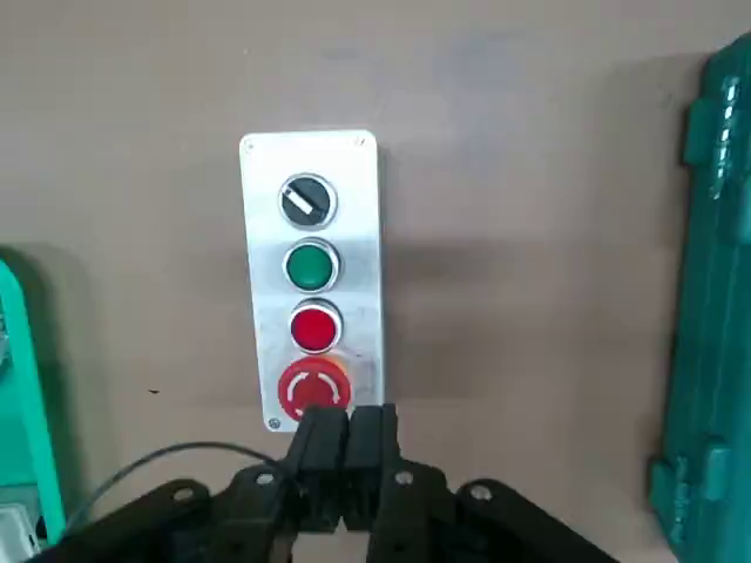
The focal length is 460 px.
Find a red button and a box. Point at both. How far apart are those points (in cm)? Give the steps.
Red button: at (311, 387), depth: about 23.6 cm
Box: at (352, 276), depth: about 24.4 cm
Gap across the image: about 6.2 cm
Depth gap = 24.4 - 23.6 = 0.8 cm
Straight-line distance = sqrt(gap across the image^2 + depth gap^2) = sqrt(6.2^2 + 0.8^2) = 6.3 cm
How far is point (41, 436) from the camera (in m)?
0.322
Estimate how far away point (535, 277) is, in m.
0.311
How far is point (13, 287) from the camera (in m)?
0.294
